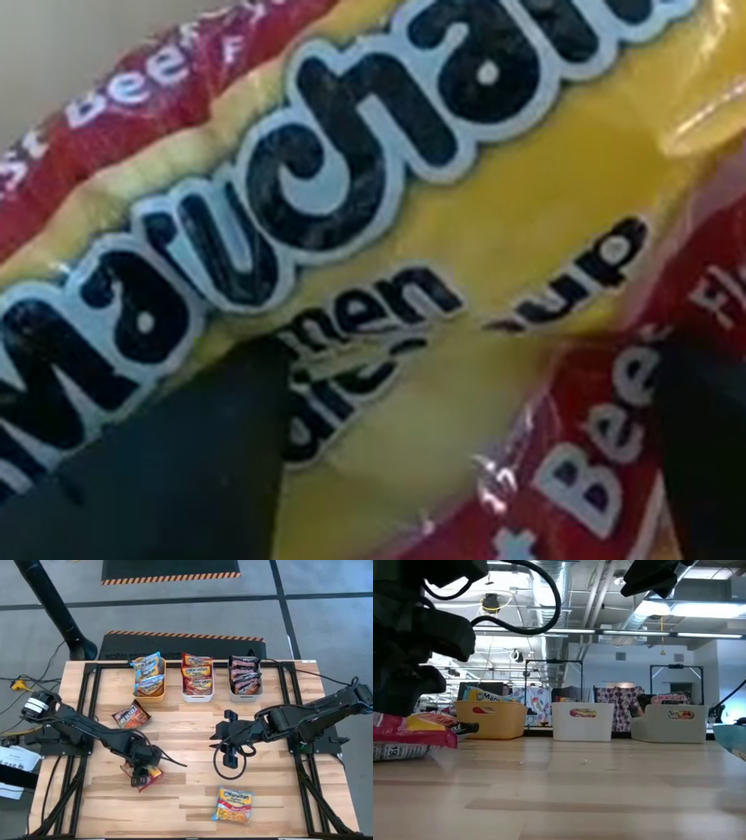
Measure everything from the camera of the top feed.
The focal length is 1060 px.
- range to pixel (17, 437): 4 inches
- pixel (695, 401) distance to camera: 4 inches
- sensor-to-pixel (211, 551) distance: 3 inches
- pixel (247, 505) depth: 3 inches
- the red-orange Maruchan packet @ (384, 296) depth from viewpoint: 3 inches
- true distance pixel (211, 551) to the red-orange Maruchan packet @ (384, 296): 1 inch
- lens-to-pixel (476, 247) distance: 3 inches
